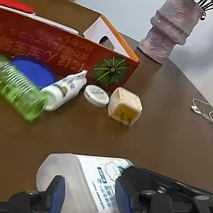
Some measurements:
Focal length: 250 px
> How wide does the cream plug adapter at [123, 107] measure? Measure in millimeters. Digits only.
51
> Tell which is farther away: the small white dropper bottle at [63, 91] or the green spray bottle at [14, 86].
small white dropper bottle
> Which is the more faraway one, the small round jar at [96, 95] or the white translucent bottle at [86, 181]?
small round jar
